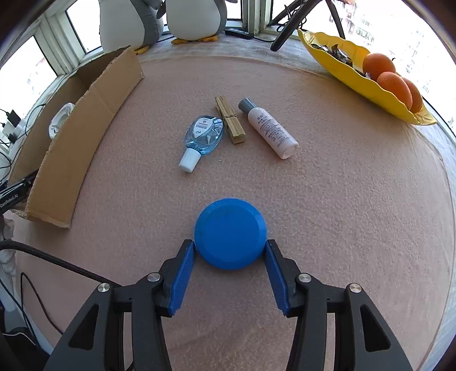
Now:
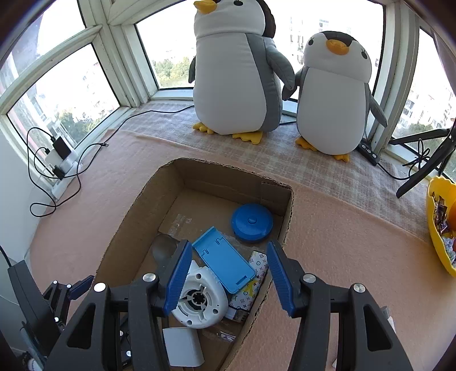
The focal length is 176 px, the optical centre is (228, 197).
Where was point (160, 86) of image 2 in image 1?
[87, 51]
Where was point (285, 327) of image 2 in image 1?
[127, 135]
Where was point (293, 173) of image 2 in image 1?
[161, 56]
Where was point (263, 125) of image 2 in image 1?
[145, 39]
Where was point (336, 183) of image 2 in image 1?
[197, 50]
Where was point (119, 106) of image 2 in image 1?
[56, 76]
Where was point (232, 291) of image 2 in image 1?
hidden
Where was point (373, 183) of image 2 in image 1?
[239, 45]
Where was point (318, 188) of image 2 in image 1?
[178, 56]
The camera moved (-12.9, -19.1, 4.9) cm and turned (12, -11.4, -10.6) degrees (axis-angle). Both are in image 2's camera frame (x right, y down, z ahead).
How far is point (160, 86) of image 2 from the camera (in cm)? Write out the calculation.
Same point in image 1: (87, 51)
Lens distortion: too large to triangulate
Estimated depth ≈ 49.7 cm
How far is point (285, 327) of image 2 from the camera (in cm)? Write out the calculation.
Same point in image 1: (127, 135)
Lens distortion: too large to triangulate
Estimated depth ≈ 14.8 cm
